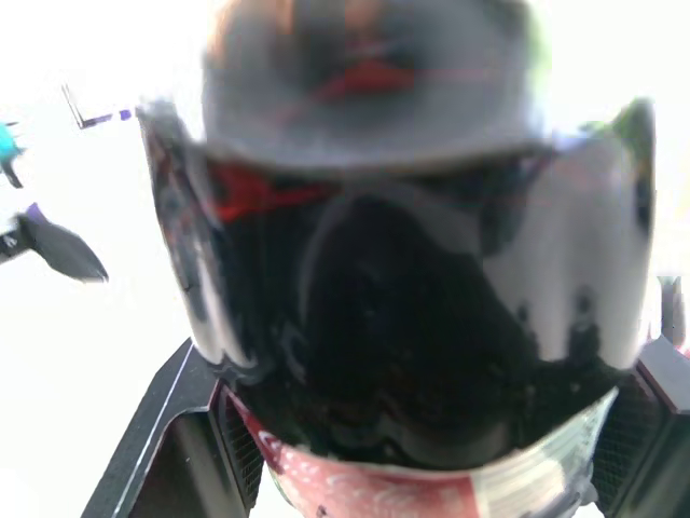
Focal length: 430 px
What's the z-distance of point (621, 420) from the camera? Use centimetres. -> It's roughly 6.4 centimetres from the lens.
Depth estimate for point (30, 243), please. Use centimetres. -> Somewhere near 22.2 centimetres.
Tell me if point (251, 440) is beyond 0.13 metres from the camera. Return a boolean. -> False
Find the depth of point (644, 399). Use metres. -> The camera is 0.060 metres from point (644, 399).
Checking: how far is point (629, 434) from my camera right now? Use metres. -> About 0.063 metres.
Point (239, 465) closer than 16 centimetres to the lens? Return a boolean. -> True
